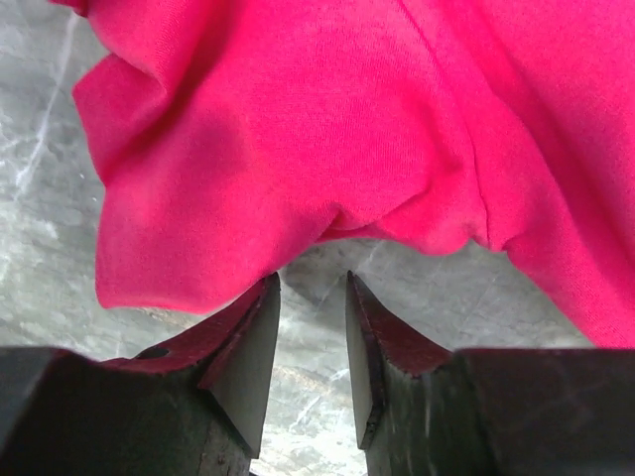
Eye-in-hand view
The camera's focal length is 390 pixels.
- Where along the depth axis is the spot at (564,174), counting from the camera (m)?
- Around 0.103 m.
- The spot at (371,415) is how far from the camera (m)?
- I'd estimate 0.079 m.
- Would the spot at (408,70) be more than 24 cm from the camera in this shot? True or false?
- false
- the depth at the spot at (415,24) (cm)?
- Somewhere near 9.7 cm.
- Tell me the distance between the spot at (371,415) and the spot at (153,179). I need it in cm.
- Looks like 10.0 cm.
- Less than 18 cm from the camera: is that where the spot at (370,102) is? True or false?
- true
